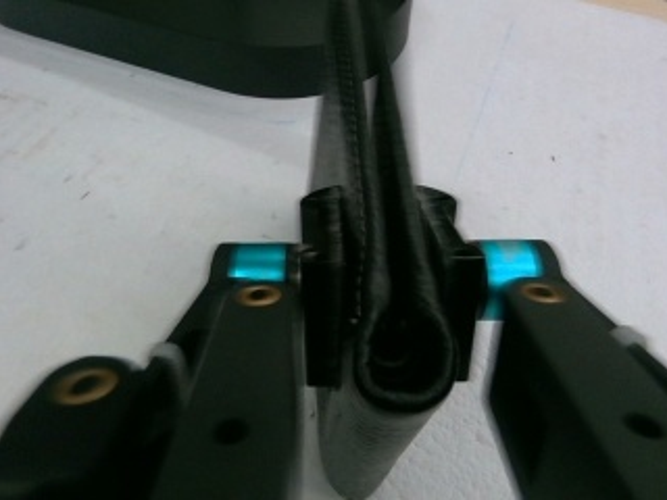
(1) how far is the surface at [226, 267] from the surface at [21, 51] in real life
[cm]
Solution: 26.3 cm
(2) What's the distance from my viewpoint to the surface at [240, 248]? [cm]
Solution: 9.3 cm
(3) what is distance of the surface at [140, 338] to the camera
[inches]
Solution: 6.4 in
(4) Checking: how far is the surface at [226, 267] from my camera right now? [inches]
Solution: 3.5 in
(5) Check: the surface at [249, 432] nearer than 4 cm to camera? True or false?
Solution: False
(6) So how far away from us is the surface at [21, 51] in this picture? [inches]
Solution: 10.3 in
